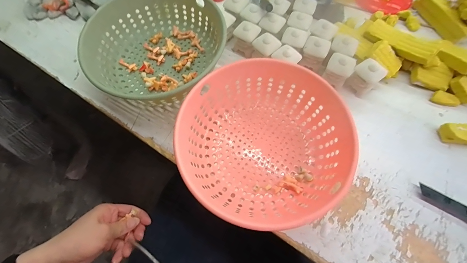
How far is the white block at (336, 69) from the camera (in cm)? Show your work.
Endpoints: (352, 57), (333, 88)
Actual size ≈ 6.0 cm
Size in the image = √((352 − 333)² + (88 − 57)²) = 36 px
Focal length ≈ 230 px
Depth = focal length × actual size ÷ size in the image = 230 × 6.0 ÷ 36 = 38.3 cm
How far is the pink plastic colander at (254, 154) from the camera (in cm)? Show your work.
Endpoints: (173, 144), (358, 144)
Actual size ≈ 26.3 cm
Size in the image = 358 − 173 = 185 px
Depth = focal length × actual size ÷ size in the image = 230 × 26.3 ÷ 185 = 32.7 cm
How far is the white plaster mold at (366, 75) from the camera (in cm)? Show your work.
Endpoints: (355, 94), (383, 66)
Actual size ≈ 6.7 cm
Size in the image = √((383 − 355)² + (94 − 66)²) = 40 px
Depth = focal length × actual size ÷ size in the image = 230 × 6.7 ÷ 40 = 38.5 cm
